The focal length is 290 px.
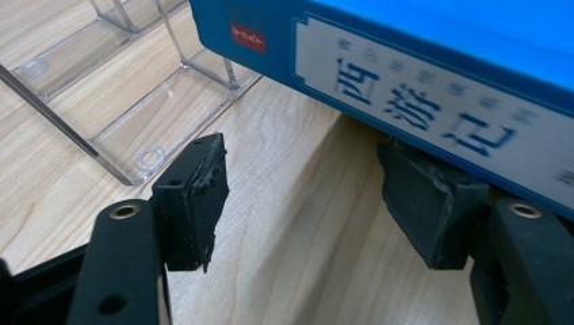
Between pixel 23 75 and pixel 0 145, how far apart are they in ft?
0.197

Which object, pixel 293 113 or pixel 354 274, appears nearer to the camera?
pixel 354 274

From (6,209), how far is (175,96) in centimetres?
10.4

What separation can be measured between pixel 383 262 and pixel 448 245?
5.7cm

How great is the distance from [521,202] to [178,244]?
8.5 centimetres

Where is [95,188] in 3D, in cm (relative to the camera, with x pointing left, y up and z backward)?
(10.1, -1.4, -15.3)

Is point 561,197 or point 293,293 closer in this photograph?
point 561,197

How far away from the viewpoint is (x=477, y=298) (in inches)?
2.64

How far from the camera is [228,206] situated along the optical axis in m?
0.145

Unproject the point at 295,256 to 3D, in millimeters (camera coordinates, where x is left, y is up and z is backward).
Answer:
(-4, -42, -132)

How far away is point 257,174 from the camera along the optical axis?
6.06 inches

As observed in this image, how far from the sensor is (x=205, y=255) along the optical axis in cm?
8.3

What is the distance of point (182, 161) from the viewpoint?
8.4cm

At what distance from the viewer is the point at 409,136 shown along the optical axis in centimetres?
8.3

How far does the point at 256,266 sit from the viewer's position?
0.130 metres

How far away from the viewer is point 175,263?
3.12 inches

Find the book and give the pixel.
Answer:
(418, 81)

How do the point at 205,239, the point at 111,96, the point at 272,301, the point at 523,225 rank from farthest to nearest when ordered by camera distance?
1. the point at 111,96
2. the point at 272,301
3. the point at 205,239
4. the point at 523,225
